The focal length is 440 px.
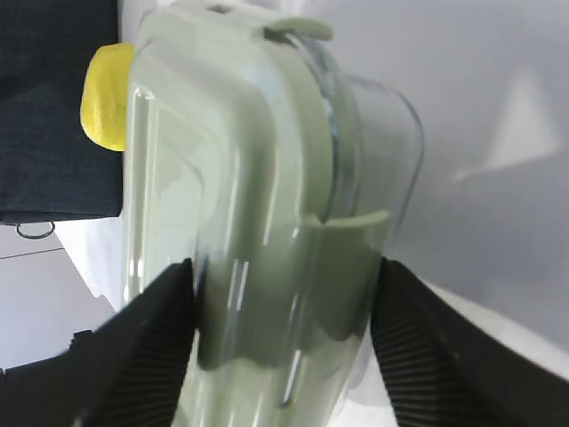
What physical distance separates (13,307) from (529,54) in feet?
4.203

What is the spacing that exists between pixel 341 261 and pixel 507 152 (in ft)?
0.161

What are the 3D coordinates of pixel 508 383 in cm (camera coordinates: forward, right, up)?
(6.6, 3.3, -2.8)

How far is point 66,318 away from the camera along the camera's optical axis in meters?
1.187

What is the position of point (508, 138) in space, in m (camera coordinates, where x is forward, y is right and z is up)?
(0.105, 0.053, 0.014)

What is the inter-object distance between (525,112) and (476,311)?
2.06 inches

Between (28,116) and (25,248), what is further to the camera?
(25,248)

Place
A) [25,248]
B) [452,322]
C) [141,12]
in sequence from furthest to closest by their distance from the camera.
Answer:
[25,248] → [141,12] → [452,322]

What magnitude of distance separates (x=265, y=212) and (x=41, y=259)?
124.9cm

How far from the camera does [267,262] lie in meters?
0.093

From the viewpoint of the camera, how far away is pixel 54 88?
0.312 metres

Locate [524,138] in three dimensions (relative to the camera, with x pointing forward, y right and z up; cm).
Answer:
(10.2, 5.5, 1.4)

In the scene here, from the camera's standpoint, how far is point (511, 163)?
0.344 ft

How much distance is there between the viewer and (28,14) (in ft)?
0.946

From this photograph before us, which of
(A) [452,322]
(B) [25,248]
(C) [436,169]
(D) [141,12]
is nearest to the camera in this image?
(A) [452,322]

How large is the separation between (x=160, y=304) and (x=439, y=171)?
80mm

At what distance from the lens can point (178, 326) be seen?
0.101m

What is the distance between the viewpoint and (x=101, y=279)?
0.474 metres

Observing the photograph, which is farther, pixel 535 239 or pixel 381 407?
pixel 381 407

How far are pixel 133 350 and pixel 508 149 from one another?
0.093 m

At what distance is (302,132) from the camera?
85 mm

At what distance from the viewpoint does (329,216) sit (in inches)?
3.58
